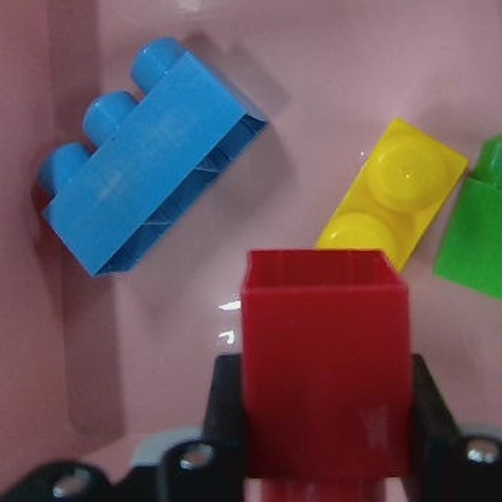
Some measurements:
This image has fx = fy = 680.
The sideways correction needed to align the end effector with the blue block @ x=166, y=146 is 5.4 cm left.
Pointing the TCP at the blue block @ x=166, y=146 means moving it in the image up.
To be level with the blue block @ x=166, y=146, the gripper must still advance 11.8 cm.
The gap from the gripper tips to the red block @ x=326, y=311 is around 3.5 cm.
